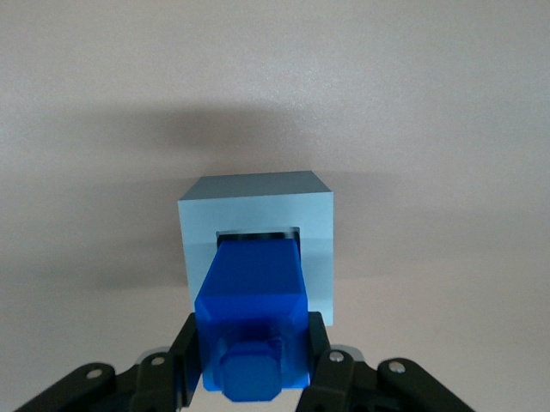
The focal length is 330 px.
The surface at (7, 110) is 0.00 metres above the tabletop.
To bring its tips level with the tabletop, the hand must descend 0.13 metres.
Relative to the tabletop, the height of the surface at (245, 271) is 0.13 metres.
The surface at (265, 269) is 0.12 metres above the tabletop.
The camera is 0.27 metres above the tabletop.
